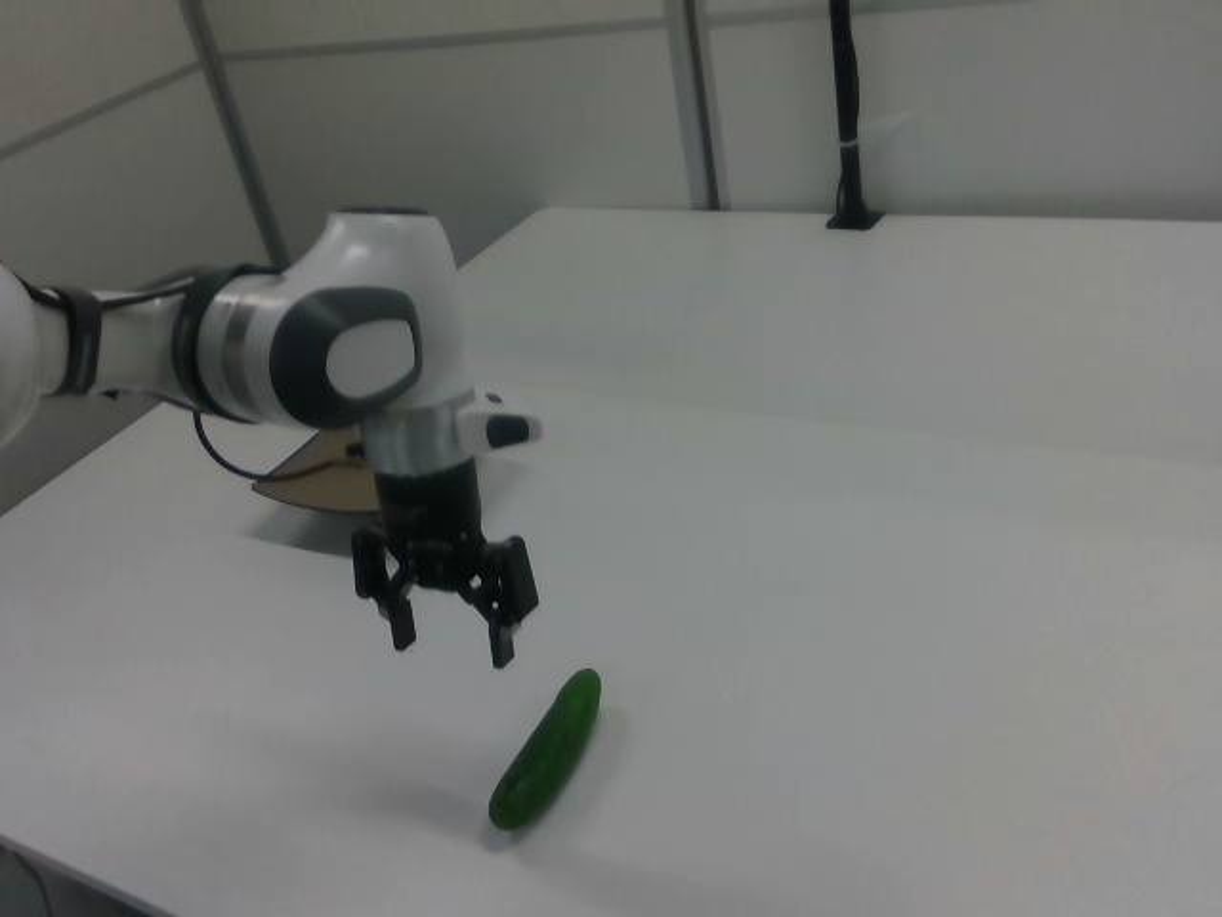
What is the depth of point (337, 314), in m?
0.708
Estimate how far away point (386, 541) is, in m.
0.888
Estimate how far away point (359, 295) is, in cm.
72.9
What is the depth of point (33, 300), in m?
0.573
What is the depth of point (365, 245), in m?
0.747
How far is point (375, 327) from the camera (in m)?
0.724
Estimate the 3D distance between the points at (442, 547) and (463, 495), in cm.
4.9
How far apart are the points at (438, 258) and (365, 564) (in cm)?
25.9
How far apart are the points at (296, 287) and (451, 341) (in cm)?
12.1
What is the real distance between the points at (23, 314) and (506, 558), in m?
0.377
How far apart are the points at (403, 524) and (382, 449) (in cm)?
6.0
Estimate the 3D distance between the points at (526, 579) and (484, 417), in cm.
12.8
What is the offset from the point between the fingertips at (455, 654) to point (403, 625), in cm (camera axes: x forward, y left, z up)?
0.9, 4.2, 2.1
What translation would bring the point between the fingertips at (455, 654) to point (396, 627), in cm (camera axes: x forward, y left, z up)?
0.2, 4.7, 2.1
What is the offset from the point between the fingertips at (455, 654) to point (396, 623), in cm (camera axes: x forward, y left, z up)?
0.1, 4.7, 2.4
